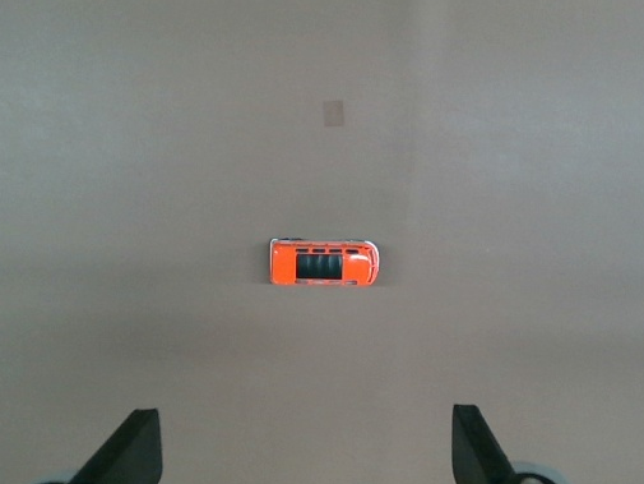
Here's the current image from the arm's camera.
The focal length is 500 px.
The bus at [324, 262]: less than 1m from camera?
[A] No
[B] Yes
B
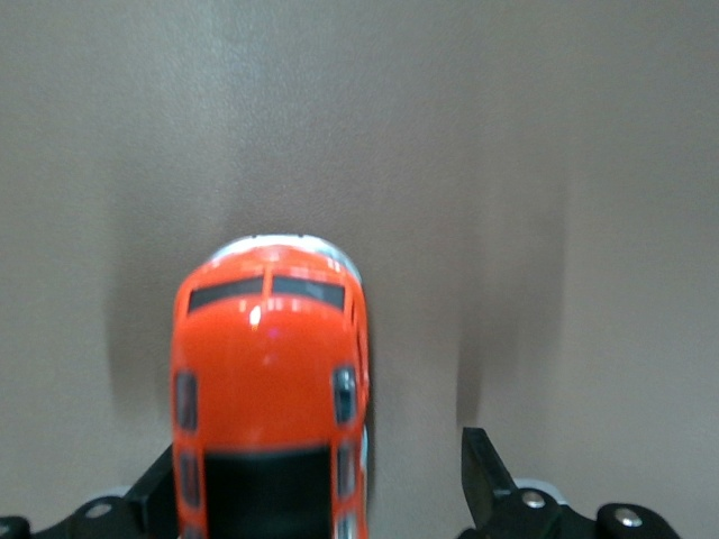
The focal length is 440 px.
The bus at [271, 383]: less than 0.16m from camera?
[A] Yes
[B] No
A
